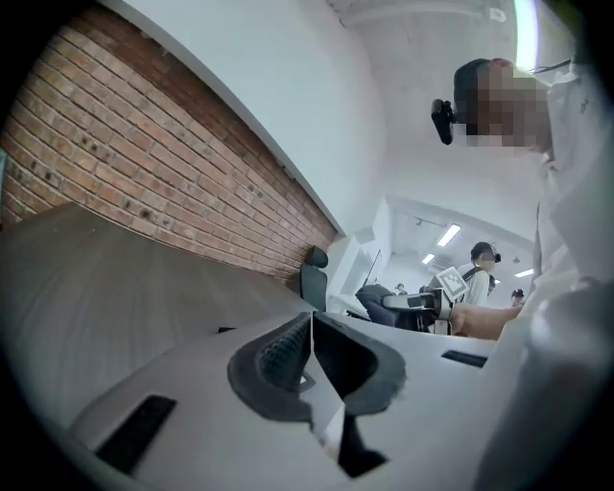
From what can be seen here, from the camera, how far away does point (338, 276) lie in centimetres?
162.6

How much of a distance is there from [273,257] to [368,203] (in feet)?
4.114

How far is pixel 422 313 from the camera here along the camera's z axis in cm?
23.6

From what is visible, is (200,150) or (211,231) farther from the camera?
(211,231)

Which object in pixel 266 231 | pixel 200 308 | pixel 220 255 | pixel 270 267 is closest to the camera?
pixel 200 308

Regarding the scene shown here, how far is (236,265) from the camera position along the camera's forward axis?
81.5 centimetres

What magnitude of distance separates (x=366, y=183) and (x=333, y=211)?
706 millimetres

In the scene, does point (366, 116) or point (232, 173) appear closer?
point (232, 173)

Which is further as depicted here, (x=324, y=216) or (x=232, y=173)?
(x=324, y=216)

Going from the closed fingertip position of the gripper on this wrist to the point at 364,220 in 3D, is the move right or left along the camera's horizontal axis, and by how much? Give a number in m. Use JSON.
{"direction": "right", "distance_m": 0.621}

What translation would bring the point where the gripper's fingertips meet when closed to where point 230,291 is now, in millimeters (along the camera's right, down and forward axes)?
(-309, 134, 396)

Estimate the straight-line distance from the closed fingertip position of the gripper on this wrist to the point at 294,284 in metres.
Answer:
1.281

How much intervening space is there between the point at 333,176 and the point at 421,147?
1.657 m

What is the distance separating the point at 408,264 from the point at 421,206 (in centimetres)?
394.2

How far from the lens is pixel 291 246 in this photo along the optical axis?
3.759 ft

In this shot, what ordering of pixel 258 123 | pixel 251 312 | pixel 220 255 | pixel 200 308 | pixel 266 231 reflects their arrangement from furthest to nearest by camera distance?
pixel 266 231, pixel 220 255, pixel 258 123, pixel 251 312, pixel 200 308

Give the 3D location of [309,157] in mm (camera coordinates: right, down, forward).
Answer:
(5, -511, 796)

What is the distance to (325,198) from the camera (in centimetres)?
105.3

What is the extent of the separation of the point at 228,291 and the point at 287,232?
2.115 ft

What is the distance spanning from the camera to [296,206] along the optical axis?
1.048 m

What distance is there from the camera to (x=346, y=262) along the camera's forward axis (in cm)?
168.3

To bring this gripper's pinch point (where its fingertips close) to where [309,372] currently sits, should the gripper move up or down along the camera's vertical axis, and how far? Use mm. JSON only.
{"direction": "down", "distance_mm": 268}

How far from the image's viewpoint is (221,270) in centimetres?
62.9

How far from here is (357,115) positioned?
0.999m

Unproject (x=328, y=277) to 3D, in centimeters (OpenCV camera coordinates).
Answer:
(22.0, 38.4, 156.0)

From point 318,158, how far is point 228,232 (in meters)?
0.701

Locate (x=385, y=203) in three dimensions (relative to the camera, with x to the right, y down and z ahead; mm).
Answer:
(970, -496, 1679)
